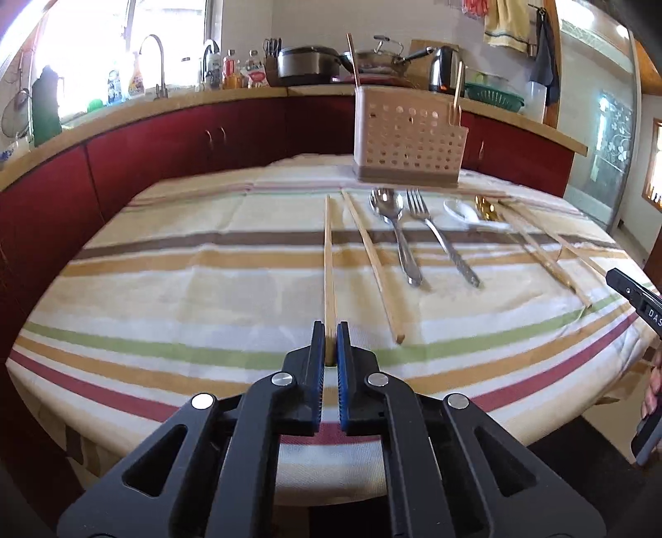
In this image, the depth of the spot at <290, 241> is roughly 22.9 centimetres.
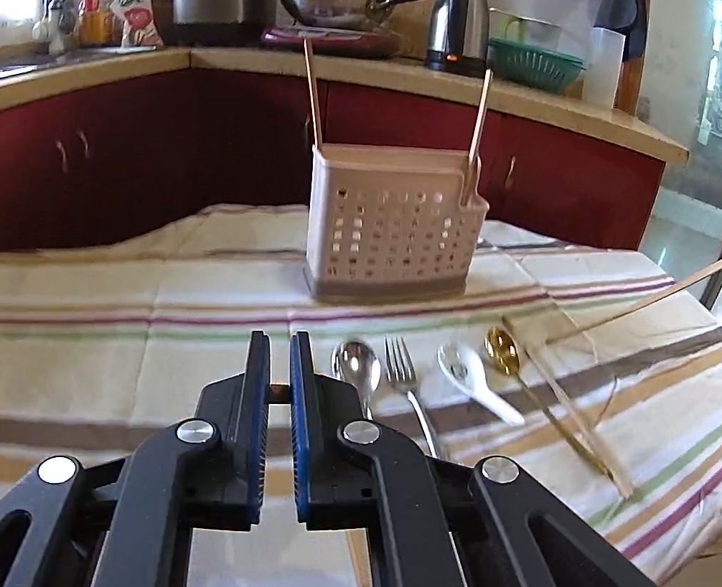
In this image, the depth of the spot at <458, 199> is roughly 41.9 centimetres.
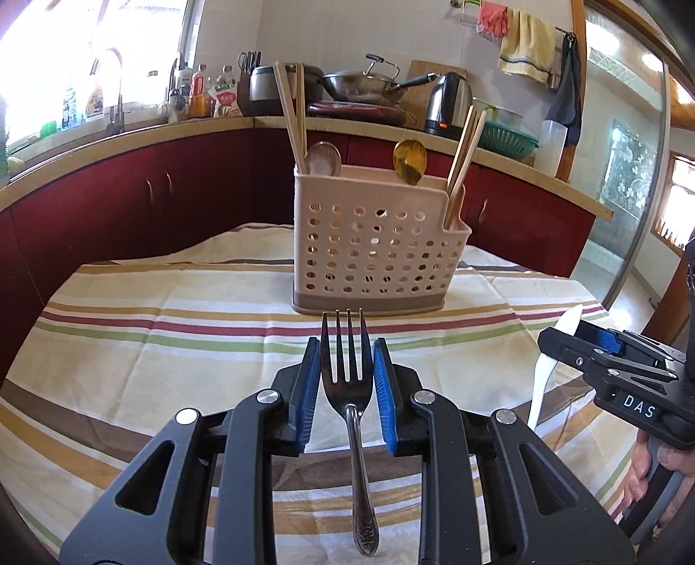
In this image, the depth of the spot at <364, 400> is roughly 11.2 centimetres.
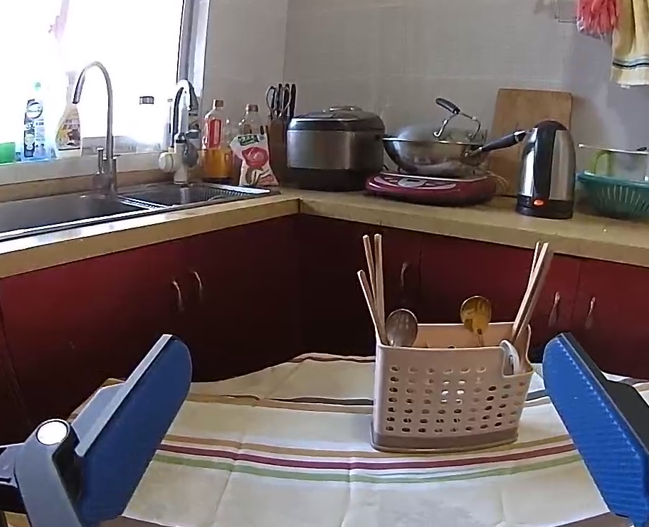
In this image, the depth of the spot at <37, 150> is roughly 102.8 centimetres.
